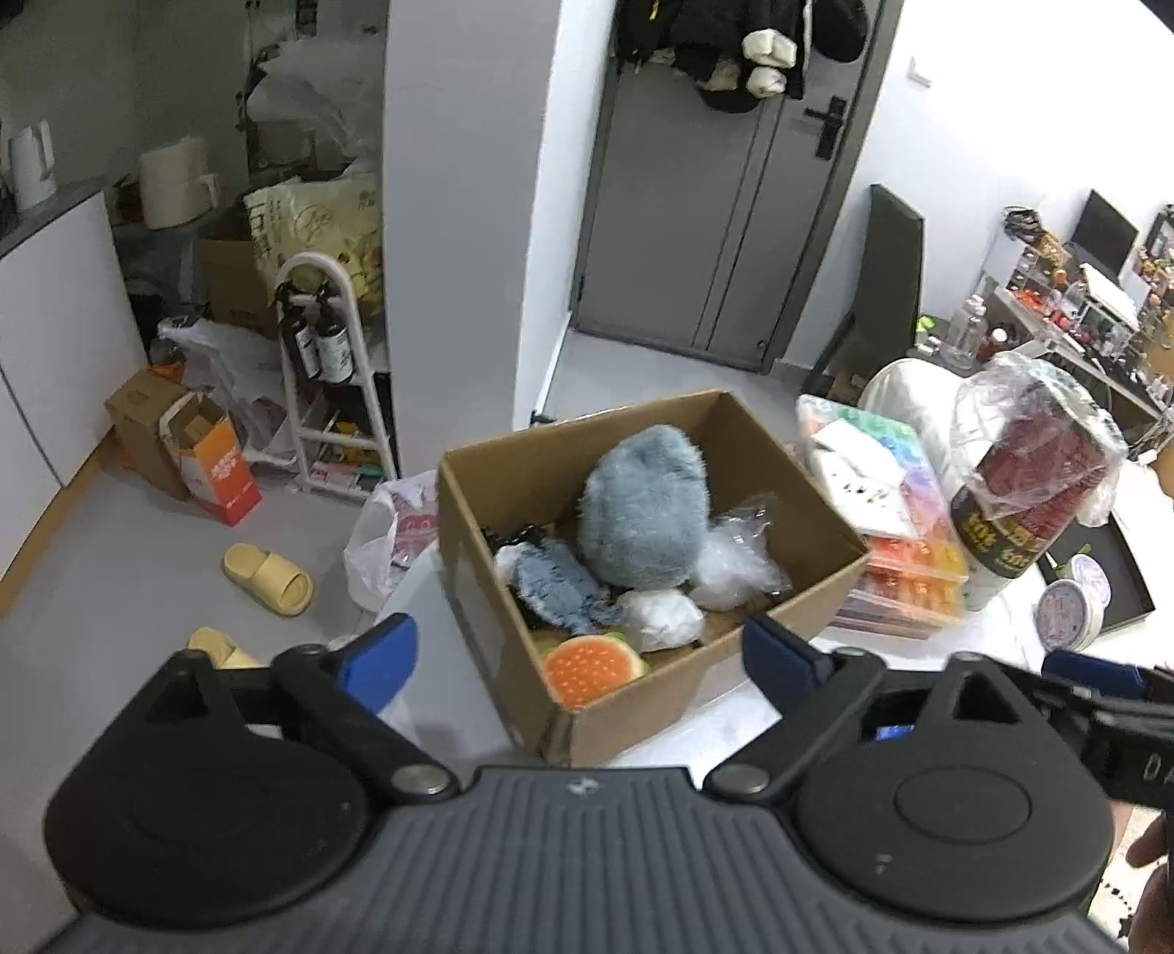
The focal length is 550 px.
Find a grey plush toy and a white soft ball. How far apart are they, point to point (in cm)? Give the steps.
Grey plush toy: at (645, 507), depth ≈ 30.1 cm
White soft ball: at (661, 618), depth ≈ 30.9 cm
Gap in the image plane ≈ 6.6 cm
Depth gap = 30.9 - 30.1 = 0.8 cm
Straight-line distance = √(gap in the image plane² + depth gap²) = √(6.6² + 0.8²) = 6.6 cm
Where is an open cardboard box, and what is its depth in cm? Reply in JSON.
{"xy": [795, 474], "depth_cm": 32.6}
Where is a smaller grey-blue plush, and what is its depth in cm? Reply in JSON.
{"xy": [558, 584], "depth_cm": 31.5}
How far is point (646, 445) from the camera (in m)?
0.310
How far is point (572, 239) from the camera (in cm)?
148.4
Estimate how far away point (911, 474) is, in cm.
41.3
